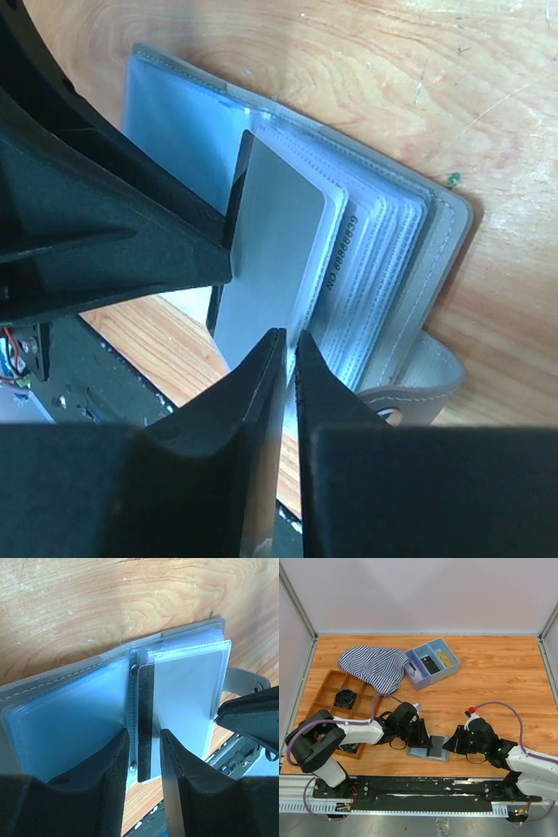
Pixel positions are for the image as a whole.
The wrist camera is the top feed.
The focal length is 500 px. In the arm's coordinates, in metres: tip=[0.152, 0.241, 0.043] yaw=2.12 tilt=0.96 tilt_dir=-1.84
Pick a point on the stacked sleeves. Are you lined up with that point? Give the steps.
Stacked sleeves: at (366, 269)
Spot straight below the gripper: (350, 320)
Error right in the picture ≈ 0.021 m
Error up in the picture ≈ 0.025 m
Picture right, in the arm's axes = (cos(yaw), sin(yaw)) = (cos(2.12), sin(2.12)) = (-0.522, 0.853)
Picture up, in the arm's axes = (-sin(yaw), cos(yaw)) = (-0.853, -0.522)
Move = error right * picture right + error up * picture up = 0.021 * (-0.522, 0.853) + 0.025 * (-0.853, -0.522) = (-0.032, 0.005) m
Goal = tip + move = (0.152, 0.241) + (-0.032, 0.005) = (0.120, 0.246) m
Distance to move = sqrt((-0.032)^2 + 0.005^2) = 0.032 m
Lined up (within 0.02 m)? 0.032 >= 0.02, so no
